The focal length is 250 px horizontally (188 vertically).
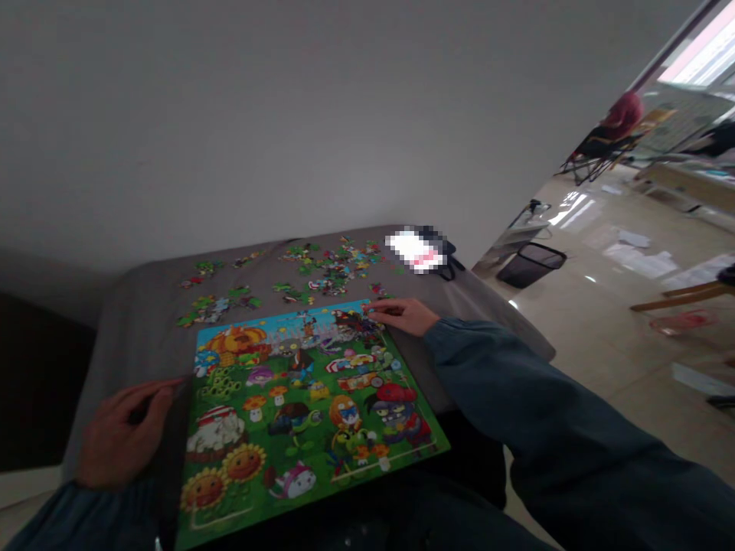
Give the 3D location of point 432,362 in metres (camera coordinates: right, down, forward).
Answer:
(0.098, 0.177, 0.379)

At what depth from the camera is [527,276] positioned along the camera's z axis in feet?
4.852

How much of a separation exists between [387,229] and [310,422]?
53.7cm

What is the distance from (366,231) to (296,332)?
37.5 cm

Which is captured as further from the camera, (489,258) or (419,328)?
(489,258)

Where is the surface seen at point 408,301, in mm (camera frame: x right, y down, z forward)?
(67, 57, 408)

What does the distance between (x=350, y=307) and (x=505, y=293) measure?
1.408 meters

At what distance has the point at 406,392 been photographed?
1.144 ft

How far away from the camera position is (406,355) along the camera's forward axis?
1.295 ft

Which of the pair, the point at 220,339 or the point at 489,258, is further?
the point at 489,258

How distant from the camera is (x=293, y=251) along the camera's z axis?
0.562 meters

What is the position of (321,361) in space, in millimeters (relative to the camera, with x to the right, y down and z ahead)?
(-71, 178, 377)

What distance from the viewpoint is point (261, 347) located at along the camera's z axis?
0.384 m

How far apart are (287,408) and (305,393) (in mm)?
30

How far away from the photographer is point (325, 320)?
1.422 ft

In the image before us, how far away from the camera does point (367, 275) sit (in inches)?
20.79

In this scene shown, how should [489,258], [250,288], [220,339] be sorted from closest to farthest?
[220,339] → [250,288] → [489,258]

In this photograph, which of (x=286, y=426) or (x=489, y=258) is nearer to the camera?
(x=286, y=426)

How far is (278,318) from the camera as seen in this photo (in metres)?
0.429

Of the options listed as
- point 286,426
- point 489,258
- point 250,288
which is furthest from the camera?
point 489,258

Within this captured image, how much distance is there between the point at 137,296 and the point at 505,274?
70.45 inches

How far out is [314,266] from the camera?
1.752ft

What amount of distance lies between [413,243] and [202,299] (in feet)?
1.589
